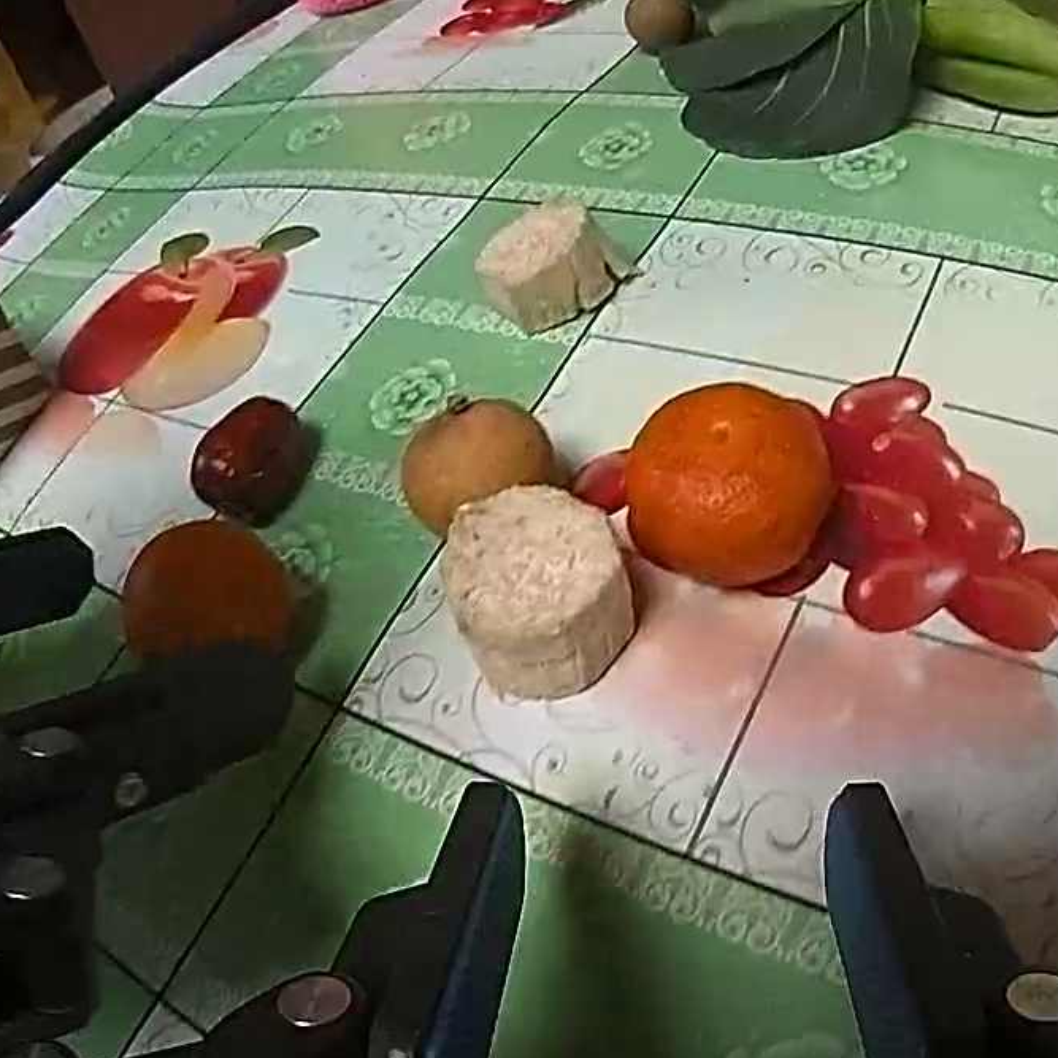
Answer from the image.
Q1. How wide should I open the fingers to get around the beige cut chunk near [532, 567]? Measure in cm. Just the number.
A1. 3

